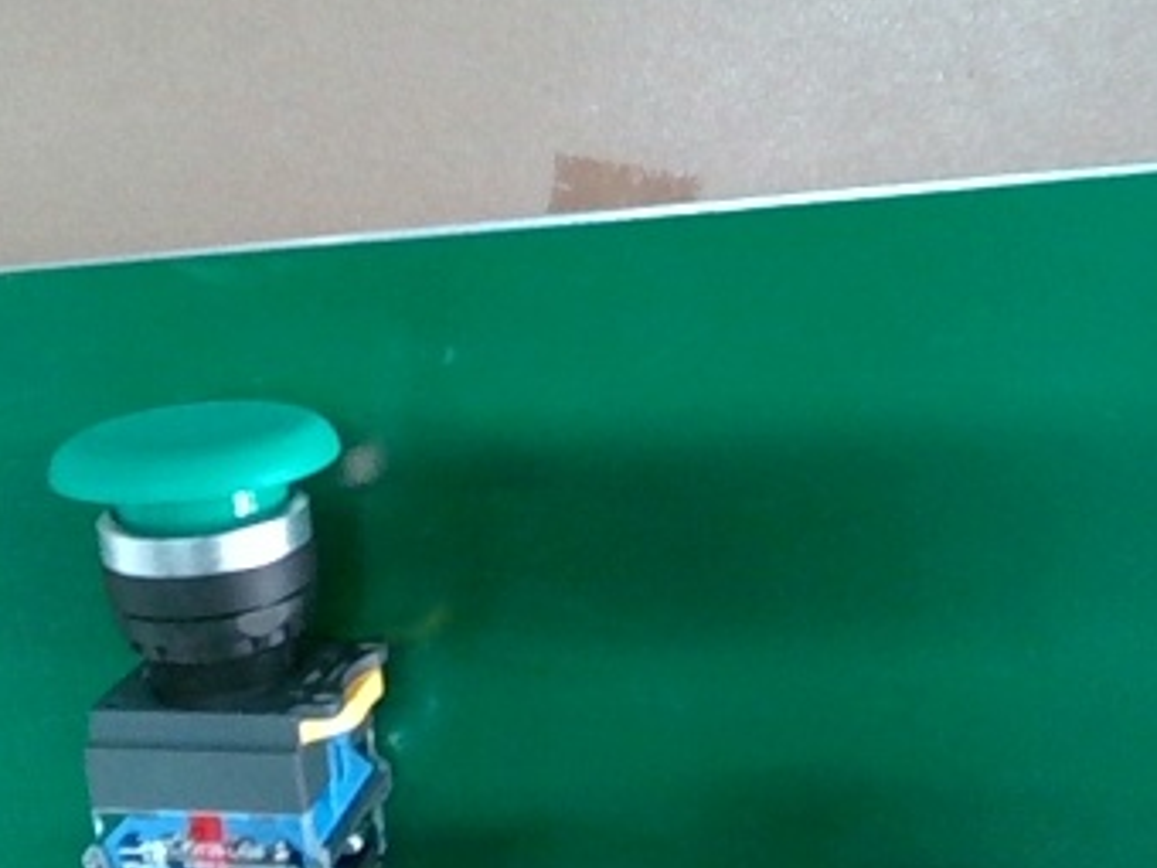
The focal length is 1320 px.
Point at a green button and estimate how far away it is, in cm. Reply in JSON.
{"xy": [192, 468], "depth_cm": 17.9}
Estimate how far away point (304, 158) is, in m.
0.267
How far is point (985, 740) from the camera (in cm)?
19.4
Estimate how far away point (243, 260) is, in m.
0.196
